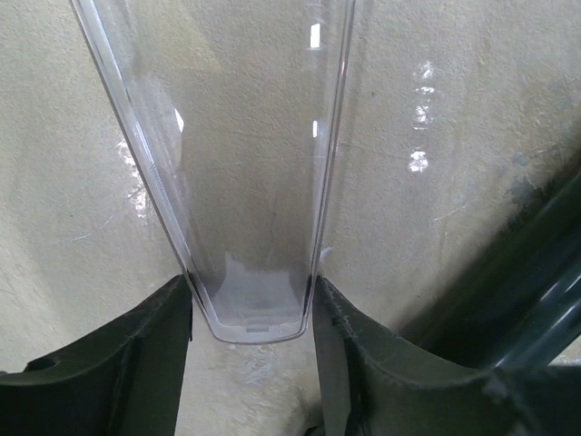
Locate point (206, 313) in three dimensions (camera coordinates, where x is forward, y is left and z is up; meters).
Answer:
(0.158, 0.035, -0.039)

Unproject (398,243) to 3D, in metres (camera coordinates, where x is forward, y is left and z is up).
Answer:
(0.144, -0.039, -0.009)

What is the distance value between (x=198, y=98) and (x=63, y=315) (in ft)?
0.357

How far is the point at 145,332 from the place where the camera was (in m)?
0.089

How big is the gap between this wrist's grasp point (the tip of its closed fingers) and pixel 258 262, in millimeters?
9

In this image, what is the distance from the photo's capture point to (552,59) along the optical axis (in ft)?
0.384

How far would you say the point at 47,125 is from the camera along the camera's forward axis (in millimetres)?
123

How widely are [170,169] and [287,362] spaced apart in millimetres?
98

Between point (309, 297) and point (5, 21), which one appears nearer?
point (5, 21)

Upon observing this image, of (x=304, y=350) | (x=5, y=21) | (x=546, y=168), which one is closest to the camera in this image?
(x=5, y=21)

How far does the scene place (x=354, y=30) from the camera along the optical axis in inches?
4.43

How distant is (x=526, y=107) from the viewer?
0.404 ft

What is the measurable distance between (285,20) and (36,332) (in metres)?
0.159

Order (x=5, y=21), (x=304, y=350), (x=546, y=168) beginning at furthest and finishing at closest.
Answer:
(x=304, y=350) > (x=546, y=168) > (x=5, y=21)

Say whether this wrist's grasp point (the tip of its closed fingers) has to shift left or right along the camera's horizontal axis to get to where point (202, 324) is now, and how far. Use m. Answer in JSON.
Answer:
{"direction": "left", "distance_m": 0.022}

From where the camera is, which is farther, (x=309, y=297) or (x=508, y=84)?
(x=309, y=297)

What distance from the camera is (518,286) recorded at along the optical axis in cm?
12.4

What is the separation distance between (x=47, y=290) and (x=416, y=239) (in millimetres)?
145

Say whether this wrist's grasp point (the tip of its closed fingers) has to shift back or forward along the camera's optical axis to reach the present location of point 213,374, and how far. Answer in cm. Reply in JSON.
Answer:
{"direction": "forward", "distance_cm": 2.5}

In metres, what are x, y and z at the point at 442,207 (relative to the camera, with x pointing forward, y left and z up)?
(0.138, -0.053, 0.004)

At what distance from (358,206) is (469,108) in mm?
46

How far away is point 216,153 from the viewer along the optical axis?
128 millimetres

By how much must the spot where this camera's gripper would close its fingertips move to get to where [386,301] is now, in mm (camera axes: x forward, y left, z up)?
(8, -52, -7)

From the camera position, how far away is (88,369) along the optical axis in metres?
0.066

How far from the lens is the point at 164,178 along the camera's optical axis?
13.1 cm

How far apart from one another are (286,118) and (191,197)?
43 mm

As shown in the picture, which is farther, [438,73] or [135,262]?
[135,262]
